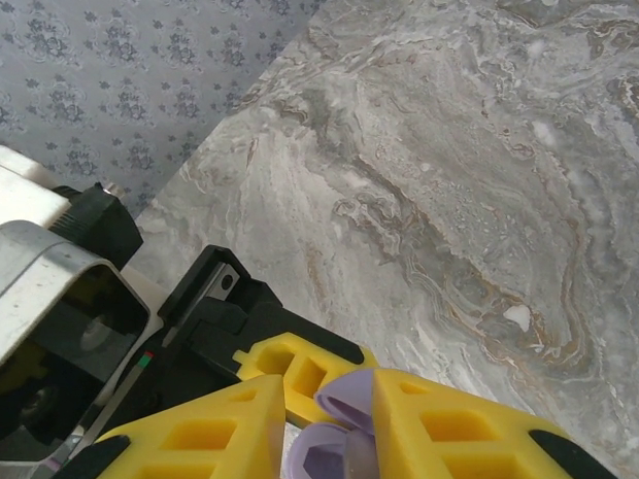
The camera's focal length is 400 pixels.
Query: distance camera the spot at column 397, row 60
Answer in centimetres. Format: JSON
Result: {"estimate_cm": 51.4}
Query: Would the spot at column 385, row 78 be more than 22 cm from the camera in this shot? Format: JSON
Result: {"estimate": true}
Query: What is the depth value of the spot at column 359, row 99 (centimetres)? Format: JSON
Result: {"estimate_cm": 51.7}
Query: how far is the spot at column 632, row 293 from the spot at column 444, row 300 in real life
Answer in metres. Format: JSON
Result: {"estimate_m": 0.138}
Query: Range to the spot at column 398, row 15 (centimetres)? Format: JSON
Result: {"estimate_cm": 54.9}
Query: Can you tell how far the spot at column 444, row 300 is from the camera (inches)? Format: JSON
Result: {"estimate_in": 14.2}
